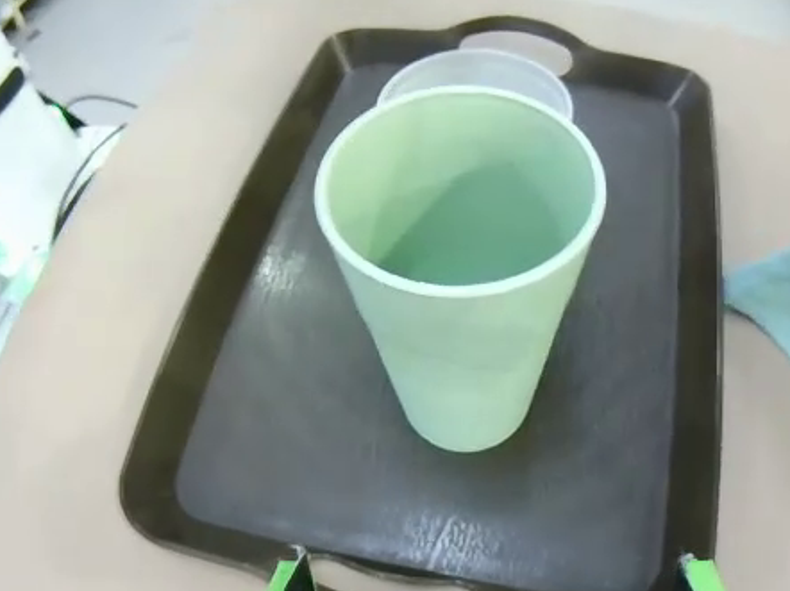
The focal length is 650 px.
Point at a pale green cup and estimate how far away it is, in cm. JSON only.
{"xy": [460, 195], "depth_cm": 23.6}
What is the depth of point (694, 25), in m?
0.481
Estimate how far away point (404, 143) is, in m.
0.209
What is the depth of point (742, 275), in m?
0.341
